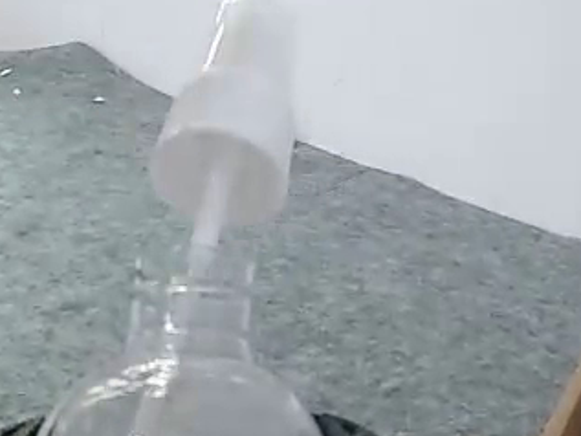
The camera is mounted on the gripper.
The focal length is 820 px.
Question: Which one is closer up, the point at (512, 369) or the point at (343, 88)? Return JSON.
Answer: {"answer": "point at (512, 369)"}

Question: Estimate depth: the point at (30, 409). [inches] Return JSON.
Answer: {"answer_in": 13}

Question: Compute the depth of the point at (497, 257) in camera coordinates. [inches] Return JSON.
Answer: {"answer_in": 18}

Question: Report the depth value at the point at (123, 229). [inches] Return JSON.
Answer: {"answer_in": 18}

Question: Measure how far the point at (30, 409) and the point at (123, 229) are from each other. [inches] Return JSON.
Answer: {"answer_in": 6}

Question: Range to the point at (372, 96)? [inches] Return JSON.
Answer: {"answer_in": 22}

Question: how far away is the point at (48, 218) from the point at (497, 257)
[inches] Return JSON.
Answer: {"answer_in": 10}

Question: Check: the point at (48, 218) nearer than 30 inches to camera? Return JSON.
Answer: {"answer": true}

